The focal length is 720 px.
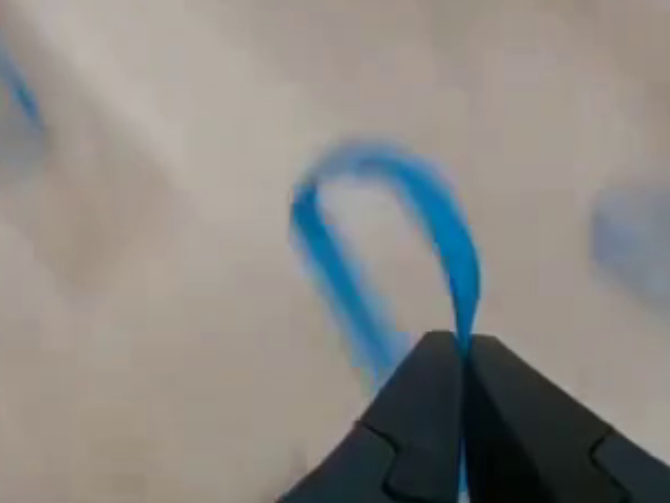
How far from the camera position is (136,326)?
0.239 m

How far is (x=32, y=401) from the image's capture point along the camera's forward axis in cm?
23.5

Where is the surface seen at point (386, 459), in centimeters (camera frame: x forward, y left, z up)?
(6.6, -0.5, -1.9)

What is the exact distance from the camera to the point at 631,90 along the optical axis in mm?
254

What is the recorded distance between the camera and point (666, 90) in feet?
0.838

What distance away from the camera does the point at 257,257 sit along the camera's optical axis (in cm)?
24.2

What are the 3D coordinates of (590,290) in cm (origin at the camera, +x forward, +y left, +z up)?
(24.9, -9.1, -1.4)

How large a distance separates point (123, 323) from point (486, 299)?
0.394 feet

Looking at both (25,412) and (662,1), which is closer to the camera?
(25,412)

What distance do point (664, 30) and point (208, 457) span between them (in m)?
0.221

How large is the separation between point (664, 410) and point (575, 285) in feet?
0.180

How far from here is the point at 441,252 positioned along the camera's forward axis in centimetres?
24.7

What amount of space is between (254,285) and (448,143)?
8.2 centimetres

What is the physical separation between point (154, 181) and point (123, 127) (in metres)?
0.020

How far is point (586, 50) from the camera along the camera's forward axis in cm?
25.4

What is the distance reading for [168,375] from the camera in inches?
9.39

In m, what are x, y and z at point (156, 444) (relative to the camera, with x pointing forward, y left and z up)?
(0.237, 0.056, -0.061)

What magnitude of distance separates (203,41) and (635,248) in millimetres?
167

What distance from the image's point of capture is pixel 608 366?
0.248m
